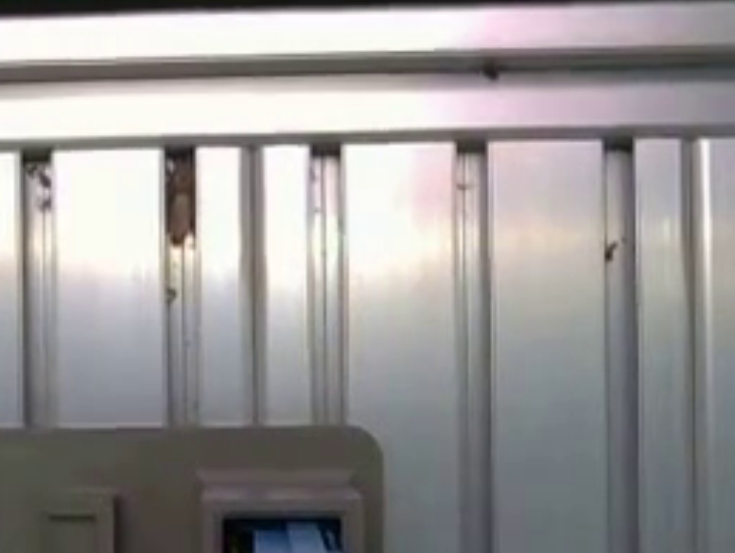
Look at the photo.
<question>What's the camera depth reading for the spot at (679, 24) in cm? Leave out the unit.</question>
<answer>32.5</answer>
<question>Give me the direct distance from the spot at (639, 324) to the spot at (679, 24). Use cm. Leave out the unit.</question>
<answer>8.2</answer>
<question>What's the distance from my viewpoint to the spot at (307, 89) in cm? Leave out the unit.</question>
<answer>31.6</answer>
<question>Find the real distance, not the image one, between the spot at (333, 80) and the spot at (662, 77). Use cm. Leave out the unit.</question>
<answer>9.0</answer>
